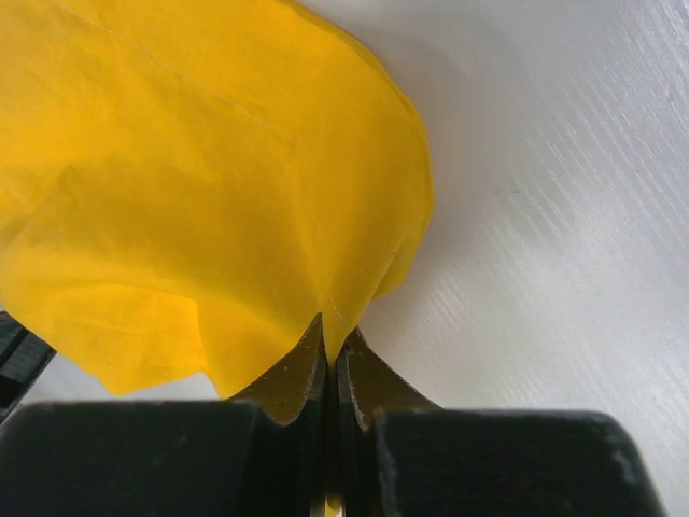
1. 20cm: is pixel [648, 185] farther than that from the camera? Write 1 for yes and 0 for no.
0
2. 7.3cm: is pixel [643, 425] farther than that from the camera? Write 1 for yes and 0 for no.
1
3. 10cm: is pixel [110, 57] farther than that from the camera? Write 1 for yes and 0 for no.
1
4. 30cm: is pixel [374, 315] farther than that from the camera? Write 1 for yes and 0 for no.
0
5. 33cm: is pixel [291, 109] farther than that from the camera? Write 1 for yes and 0 for no.
0
